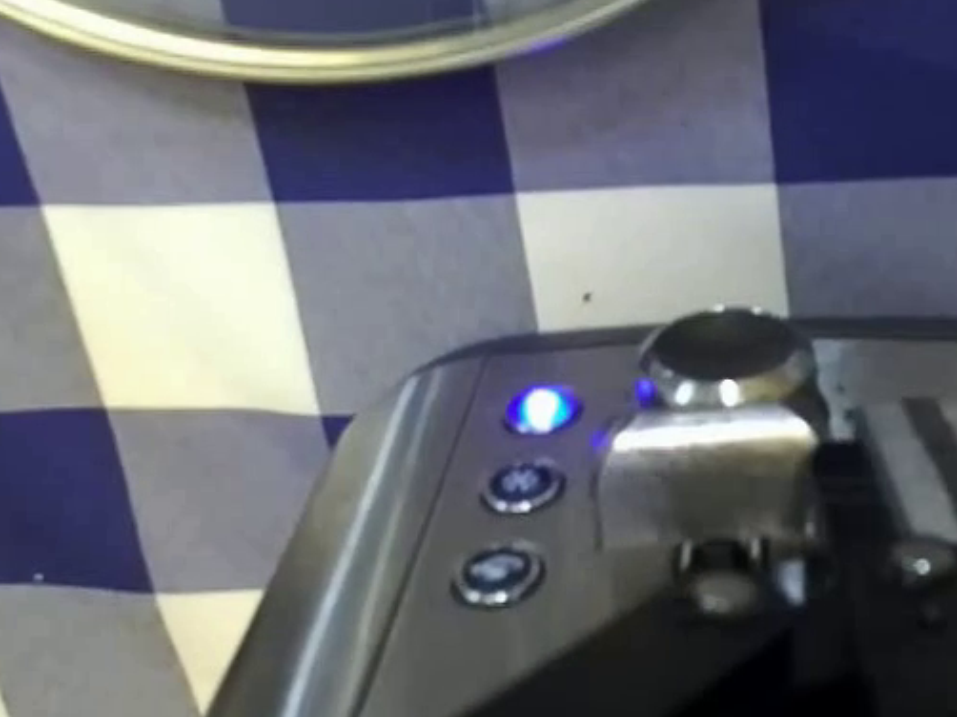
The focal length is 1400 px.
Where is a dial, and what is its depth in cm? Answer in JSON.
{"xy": [729, 357], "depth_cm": 18.6}
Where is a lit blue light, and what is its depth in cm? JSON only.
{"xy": [544, 410], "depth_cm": 21.1}
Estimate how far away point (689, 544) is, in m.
0.172
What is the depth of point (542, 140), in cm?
23.2
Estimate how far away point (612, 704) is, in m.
0.105
